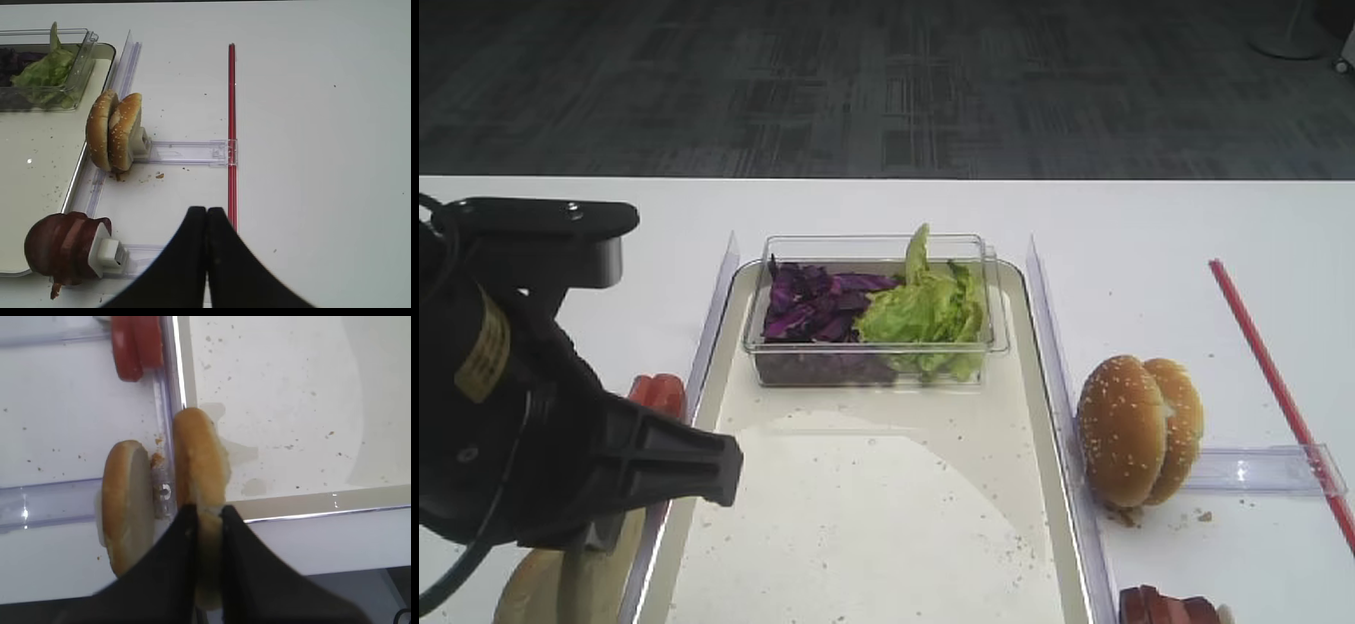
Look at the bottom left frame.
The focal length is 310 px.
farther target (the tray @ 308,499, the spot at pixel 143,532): the tray @ 308,499
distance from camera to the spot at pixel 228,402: 24.4 centimeters
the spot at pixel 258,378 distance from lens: 24.1 centimeters
